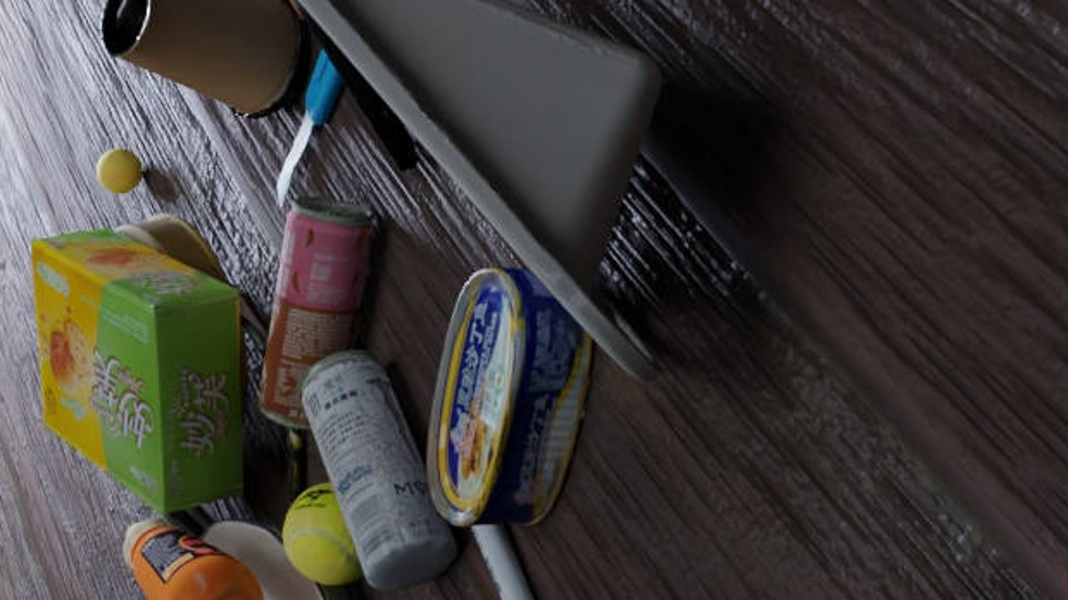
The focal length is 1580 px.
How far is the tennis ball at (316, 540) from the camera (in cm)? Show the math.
Edge pixels: (306, 488), (341, 586)
Real span ≈ 6.6 cm
Span in the image = √((341 - 306)² + (586 - 488)²) = 104 px
Distance = focal length × real span / span in the image = 1580 × 6.6 / 104 = 100.3 cm
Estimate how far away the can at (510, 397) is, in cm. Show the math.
Edge pixels: (525, 270), (481, 525)
Real span ≈ 14.1 cm
Span in the image = √((525 - 481)² + (525 - 270)²) = 259 px
Distance = focal length × real span / span in the image = 1580 × 14.1 / 259 = 86.0 cm
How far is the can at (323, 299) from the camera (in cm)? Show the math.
Edge pixels: (335, 201), (294, 428)
Real span ≈ 15.3 cm
Span in the image = √((335 - 294)² + (428 - 201)²) = 231 px
Distance = focal length × real span / span in the image = 1580 × 15.3 / 231 = 104.6 cm
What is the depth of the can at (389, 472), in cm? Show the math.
Edge pixels: (333, 354), (420, 584)
Real span ≈ 15.2 cm
Span in the image = √((420 - 333)² + (584 - 354)²) = 246 px
Distance = focal length × real span / span in the image = 1580 × 15.2 / 246 = 97.6 cm
